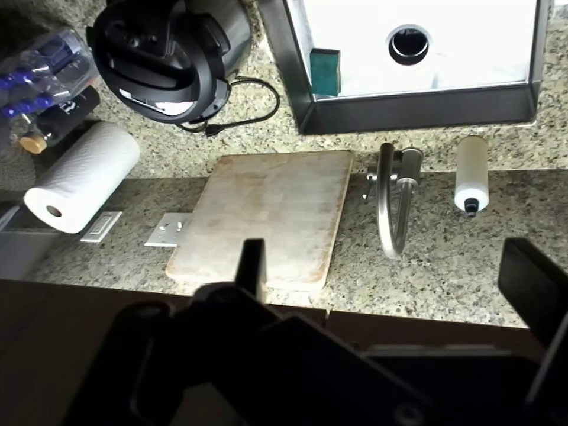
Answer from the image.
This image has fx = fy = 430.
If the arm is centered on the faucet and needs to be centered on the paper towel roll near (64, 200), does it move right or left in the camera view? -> Left
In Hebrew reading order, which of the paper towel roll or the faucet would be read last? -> The paper towel roll
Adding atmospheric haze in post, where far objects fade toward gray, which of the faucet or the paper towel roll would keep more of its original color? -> The faucet
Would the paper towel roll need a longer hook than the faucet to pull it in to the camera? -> Yes
